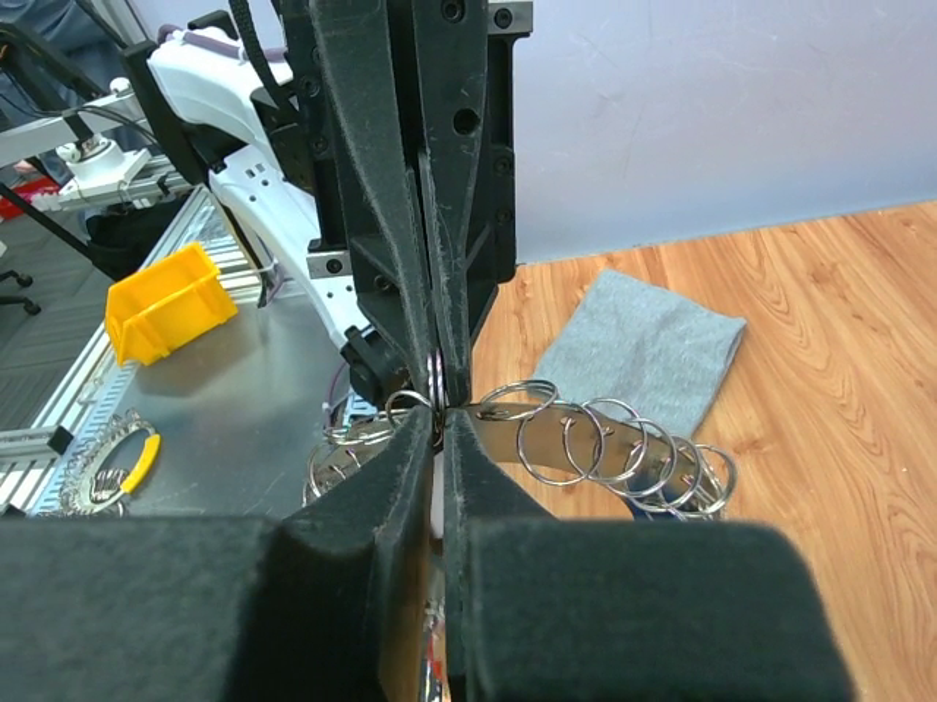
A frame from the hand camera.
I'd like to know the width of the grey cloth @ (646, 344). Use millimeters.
The grey cloth @ (646, 344): about 175mm.
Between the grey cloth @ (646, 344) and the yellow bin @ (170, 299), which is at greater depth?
The yellow bin is further.
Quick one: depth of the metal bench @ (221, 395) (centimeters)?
The depth is 72.8cm.
